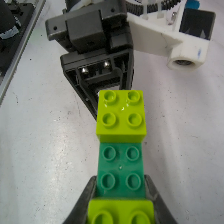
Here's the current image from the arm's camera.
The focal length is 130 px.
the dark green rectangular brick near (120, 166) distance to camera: 83 millimeters.
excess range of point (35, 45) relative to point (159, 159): 102 millimeters.
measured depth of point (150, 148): 168 millimeters.
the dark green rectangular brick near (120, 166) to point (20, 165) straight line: 148 millimeters.
